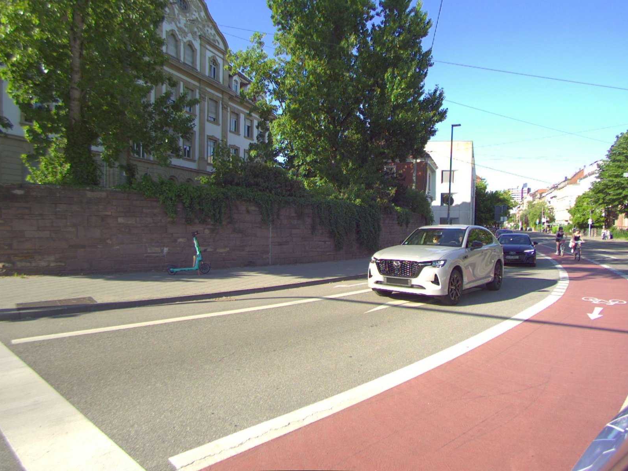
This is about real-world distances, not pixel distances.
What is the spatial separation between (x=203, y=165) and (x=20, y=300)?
1308 inches

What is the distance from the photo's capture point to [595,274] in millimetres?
13370

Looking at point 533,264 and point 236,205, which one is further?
point 533,264

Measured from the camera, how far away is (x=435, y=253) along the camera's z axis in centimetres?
803

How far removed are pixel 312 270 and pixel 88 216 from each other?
22.5 feet

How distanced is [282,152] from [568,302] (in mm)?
23572

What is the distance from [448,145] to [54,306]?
5892cm

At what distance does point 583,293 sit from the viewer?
958cm

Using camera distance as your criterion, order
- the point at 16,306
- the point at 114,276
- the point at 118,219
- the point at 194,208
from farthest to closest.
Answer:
the point at 194,208
the point at 118,219
the point at 114,276
the point at 16,306

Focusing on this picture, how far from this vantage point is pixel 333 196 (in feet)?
54.3

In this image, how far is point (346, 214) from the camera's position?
16960 millimetres

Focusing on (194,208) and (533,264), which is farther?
(533,264)

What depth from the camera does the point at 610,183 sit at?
57.2m

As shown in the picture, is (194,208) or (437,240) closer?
(437,240)

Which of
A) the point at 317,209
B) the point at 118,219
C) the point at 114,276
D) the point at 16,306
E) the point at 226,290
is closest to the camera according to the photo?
the point at 16,306

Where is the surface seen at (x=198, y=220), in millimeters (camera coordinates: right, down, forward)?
(-3670, -466, 12322)

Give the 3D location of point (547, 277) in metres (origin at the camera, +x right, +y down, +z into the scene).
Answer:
(7.45, 1.29, 12.62)

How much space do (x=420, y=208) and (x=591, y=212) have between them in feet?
224

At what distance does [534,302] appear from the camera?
8348mm

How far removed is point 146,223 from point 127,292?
11.7 ft

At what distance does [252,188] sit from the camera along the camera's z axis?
14.0 m

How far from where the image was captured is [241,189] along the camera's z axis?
13.2 metres

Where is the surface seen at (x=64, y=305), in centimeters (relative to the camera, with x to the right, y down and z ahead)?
(-458, 124, 709)
